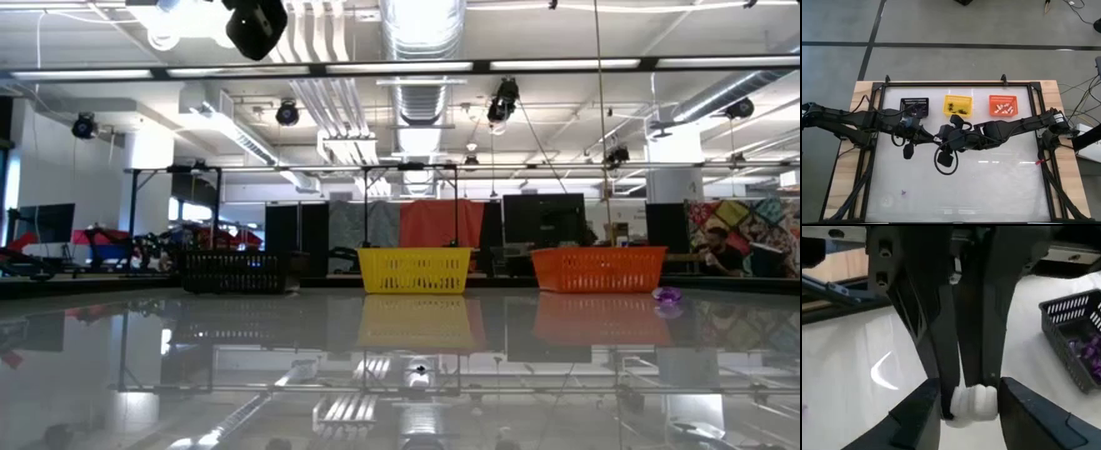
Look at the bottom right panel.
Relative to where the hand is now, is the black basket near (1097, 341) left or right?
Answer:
right
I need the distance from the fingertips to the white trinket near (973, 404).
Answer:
0.7 cm
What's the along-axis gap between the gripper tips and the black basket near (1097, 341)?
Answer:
33.4 cm
